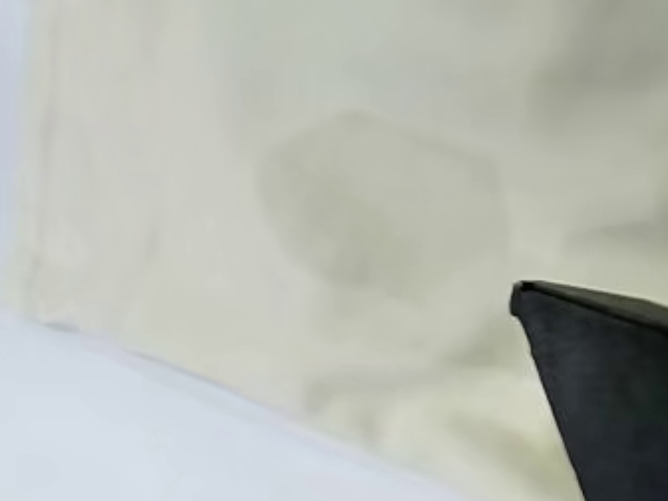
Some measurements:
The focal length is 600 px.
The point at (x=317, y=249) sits 0.152 meters from the camera.
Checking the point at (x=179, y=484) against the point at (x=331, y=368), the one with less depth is the point at (x=331, y=368).
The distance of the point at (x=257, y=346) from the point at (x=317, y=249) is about 0.033 meters.
